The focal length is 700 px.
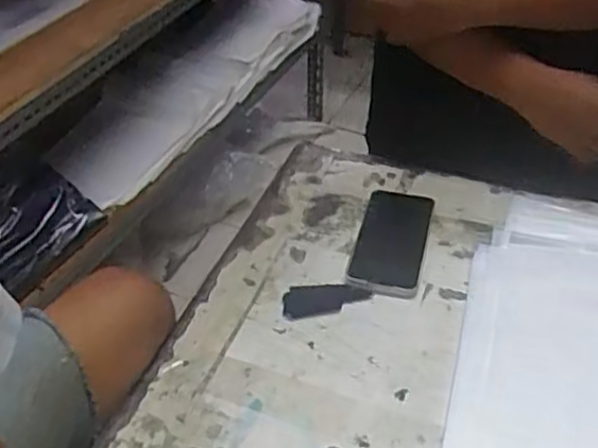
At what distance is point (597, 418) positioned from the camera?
0.613m

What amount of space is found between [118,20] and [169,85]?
0.323m

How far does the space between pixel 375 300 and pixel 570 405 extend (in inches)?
8.34

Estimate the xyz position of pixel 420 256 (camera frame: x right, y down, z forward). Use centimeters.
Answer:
(13.6, 3.7, 78.8)

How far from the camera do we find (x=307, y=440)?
0.613 metres

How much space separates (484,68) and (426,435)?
42.4 cm

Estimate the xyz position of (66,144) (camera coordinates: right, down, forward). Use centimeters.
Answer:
(-48.2, -16.4, 145.1)

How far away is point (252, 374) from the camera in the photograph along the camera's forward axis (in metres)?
0.668

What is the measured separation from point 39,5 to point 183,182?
0.647 m

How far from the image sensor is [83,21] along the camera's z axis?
1280mm

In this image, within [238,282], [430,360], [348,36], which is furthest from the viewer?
[348,36]

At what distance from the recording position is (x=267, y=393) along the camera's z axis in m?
0.653

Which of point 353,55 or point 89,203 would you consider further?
point 353,55

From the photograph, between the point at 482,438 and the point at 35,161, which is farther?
the point at 35,161

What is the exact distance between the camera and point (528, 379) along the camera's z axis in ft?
2.123

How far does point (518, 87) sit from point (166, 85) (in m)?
0.981

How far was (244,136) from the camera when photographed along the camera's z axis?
2.107 meters

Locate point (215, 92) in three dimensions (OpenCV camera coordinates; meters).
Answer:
(-0.195, -0.305, 1.629)

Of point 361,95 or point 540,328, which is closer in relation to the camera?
point 540,328

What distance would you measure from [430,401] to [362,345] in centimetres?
8.5

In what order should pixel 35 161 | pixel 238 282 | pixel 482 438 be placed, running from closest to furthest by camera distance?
pixel 482 438 < pixel 238 282 < pixel 35 161

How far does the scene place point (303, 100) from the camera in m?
2.333

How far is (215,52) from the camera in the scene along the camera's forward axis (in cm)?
173.8
